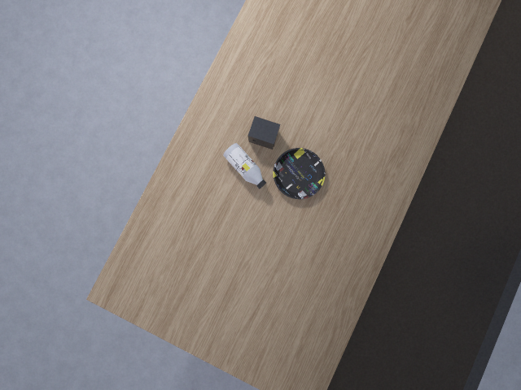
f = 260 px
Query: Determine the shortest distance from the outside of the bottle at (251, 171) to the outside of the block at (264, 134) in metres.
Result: 0.035 m
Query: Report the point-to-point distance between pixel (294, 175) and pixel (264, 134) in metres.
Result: 0.161 m
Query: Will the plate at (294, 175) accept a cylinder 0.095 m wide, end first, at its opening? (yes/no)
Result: yes
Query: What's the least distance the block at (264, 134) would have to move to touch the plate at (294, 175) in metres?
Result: 0.033 m
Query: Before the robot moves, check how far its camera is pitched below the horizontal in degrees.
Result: 85°
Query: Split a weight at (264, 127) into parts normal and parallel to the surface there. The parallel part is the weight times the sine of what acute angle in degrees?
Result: 0°
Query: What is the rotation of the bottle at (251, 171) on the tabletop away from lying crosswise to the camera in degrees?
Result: 48°
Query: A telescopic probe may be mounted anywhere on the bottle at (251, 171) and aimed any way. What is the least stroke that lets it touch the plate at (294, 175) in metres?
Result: 0.026 m
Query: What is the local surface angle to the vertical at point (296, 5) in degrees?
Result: 90°
